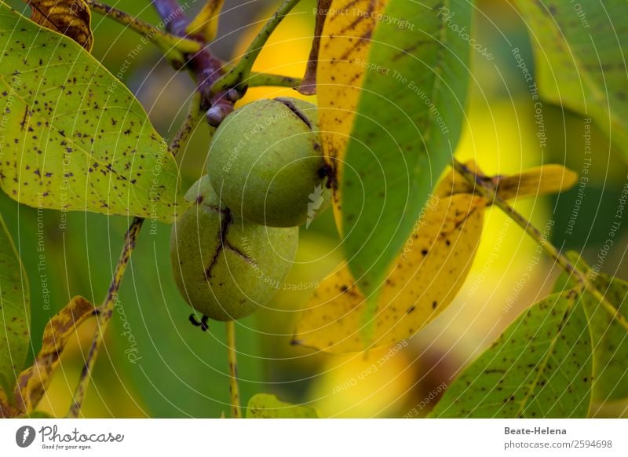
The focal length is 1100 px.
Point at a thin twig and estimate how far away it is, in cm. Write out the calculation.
Position in the image: (122, 268)
Opposite edges: (68, 417), (198, 94)
Size in the image = sqrt((198 - 68)^2 + (417 - 94)^2) = 348 px
Physical size ≈ 12.6 cm
Depth = focal length * physical size / size in the image = 1100 * 12.6 / 348 = 39.8 cm
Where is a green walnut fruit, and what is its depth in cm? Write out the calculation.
Position in the image: (227, 257)
Opposite edges: (181, 216), (271, 297)
Size in the image = sqrt((271 - 181)^2 + (297 - 216)^2) = 121 px
Physical size ≈ 4.3 cm
Depth = focal length * physical size / size in the image = 1100 * 4.3 / 121 = 39.1 cm
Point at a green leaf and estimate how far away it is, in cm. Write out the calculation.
Position in the image: (529, 367)
Opposite edges: (435, 416), (587, 330)
Size in the image = sqrt((587 - 435)^2 + (416 - 330)^2) = 175 px
Physical size ≈ 6.7 cm
Depth = focal length * physical size / size in the image = 1100 * 6.7 / 175 = 42.1 cm
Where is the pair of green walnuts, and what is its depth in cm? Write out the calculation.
Position in the image: (249, 208)
Opposite edges: (205, 315), (293, 100)
Size in the image = sqrt((293 - 205)^2 + (315 - 100)^2) = 232 px
Physical size ≈ 7.7 cm
Depth = focal length * physical size / size in the image = 1100 * 7.7 / 232 = 36.5 cm
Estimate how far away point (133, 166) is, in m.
0.364
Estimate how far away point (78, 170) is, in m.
0.368
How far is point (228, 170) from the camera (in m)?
0.359
